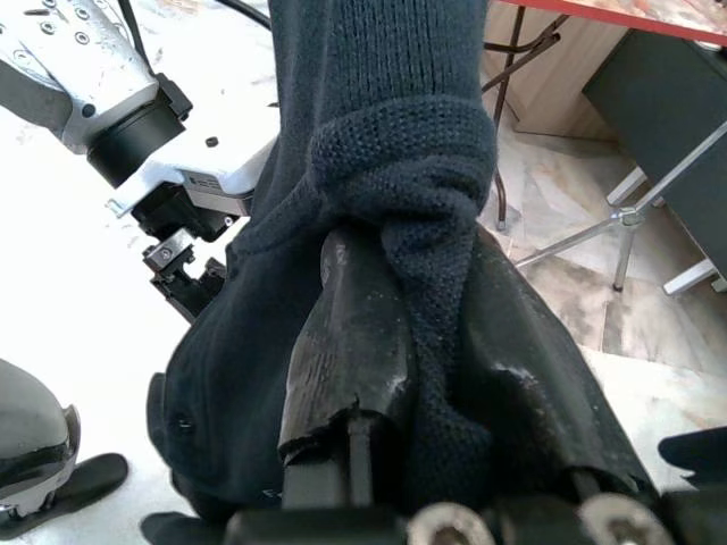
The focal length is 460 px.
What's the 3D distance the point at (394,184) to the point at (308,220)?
3.1 centimeters
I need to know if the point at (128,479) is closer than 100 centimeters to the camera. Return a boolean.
True
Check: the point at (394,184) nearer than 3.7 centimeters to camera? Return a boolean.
False
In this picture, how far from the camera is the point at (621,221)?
107.0 centimeters
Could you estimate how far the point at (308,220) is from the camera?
9.0 centimeters
